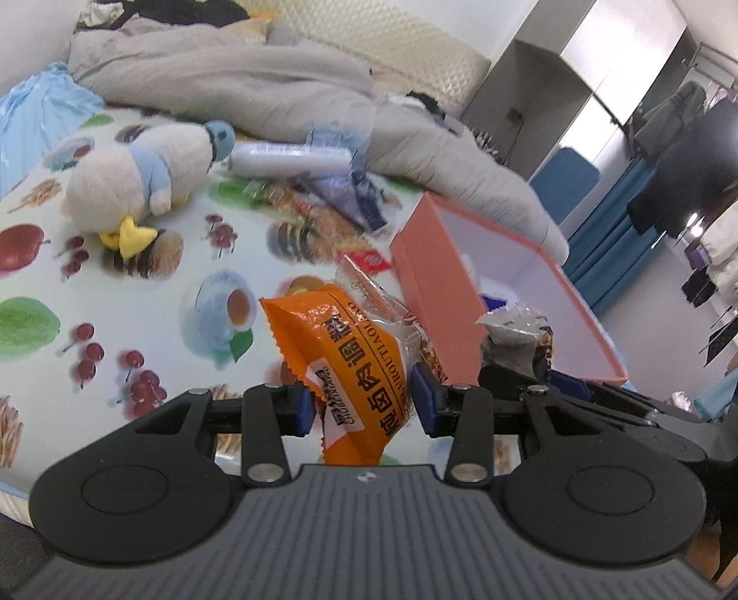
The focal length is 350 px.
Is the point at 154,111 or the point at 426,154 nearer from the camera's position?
the point at 154,111

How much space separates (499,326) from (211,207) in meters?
0.42

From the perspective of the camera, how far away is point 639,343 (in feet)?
5.89

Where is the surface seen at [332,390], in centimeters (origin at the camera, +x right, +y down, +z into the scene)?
(-1.3, 3.7, 12.3)

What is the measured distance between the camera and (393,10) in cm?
142.2

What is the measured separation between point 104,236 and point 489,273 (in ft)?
2.16

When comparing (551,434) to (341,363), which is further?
(341,363)

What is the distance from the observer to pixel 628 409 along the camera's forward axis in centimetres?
16.1

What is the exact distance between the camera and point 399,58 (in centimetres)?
162.8

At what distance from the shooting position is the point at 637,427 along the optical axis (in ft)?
0.36

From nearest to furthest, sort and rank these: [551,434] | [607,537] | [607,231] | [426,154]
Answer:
1. [607,537]
2. [551,434]
3. [426,154]
4. [607,231]

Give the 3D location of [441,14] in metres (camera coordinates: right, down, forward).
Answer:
(0.417, -1.596, 1.491)

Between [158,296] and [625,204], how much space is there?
2656 millimetres

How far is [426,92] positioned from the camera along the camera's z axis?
70.25 inches

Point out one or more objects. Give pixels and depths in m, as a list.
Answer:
- plush duck (143, 180): 0.294 m
- fruit-print cloth (138, 296): 0.299 m
- orange snack packet (341, 351): 0.126 m
- white bottle (286, 159): 0.535 m

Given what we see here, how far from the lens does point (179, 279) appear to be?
0.34 metres

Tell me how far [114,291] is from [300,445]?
24.3 centimetres

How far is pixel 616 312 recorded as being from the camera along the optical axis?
2003 mm
